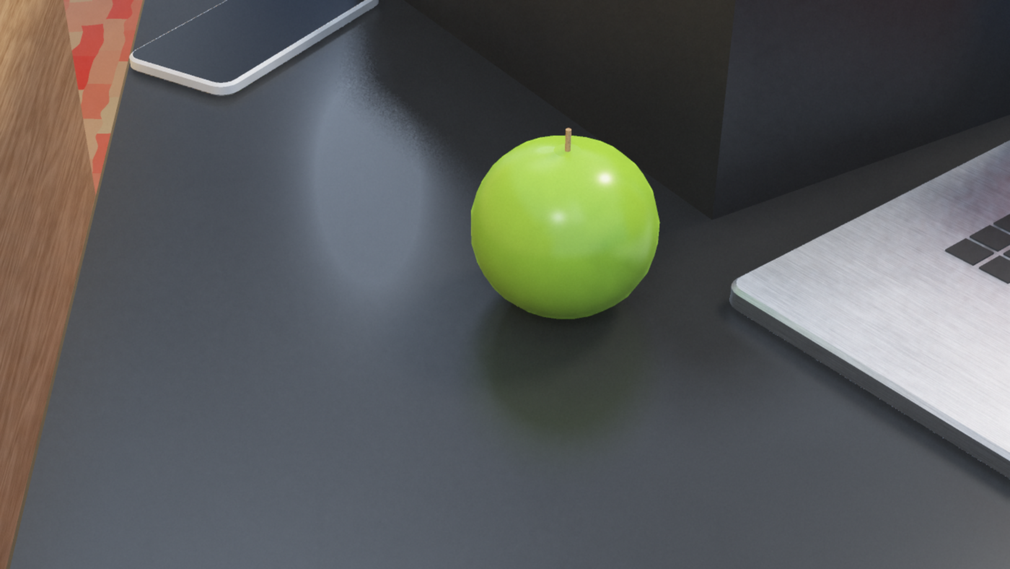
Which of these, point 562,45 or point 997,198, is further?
point 562,45

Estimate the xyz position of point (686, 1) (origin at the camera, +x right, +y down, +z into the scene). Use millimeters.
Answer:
(86, -134, 711)

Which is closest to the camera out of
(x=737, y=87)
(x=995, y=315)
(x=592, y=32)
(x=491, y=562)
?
(x=491, y=562)

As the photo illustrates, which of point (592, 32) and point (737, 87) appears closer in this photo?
point (737, 87)

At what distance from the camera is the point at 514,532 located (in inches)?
22.10

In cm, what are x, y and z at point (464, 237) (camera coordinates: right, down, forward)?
(-2.0, -2.3, 73.0)

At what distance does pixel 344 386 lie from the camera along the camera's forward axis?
2.075ft

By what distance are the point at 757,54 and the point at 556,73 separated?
0.506ft

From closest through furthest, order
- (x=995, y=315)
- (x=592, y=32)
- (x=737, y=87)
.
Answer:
(x=995, y=315)
(x=737, y=87)
(x=592, y=32)

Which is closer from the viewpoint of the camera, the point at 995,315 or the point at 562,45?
the point at 995,315

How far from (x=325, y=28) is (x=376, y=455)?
39.0cm

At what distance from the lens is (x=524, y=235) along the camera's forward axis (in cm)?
63.0

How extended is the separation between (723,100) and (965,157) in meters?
0.171

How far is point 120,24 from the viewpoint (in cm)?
249.2

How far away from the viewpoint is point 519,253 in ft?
2.076

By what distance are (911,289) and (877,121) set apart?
0.447 feet

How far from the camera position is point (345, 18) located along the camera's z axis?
0.925 m

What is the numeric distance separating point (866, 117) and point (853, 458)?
0.783 ft

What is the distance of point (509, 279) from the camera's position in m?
0.642

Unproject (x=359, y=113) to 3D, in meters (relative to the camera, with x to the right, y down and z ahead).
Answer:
(-0.081, -0.095, 0.834)

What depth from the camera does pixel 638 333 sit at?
26.25 inches

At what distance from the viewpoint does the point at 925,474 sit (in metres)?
0.591

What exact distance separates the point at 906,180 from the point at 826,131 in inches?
2.19
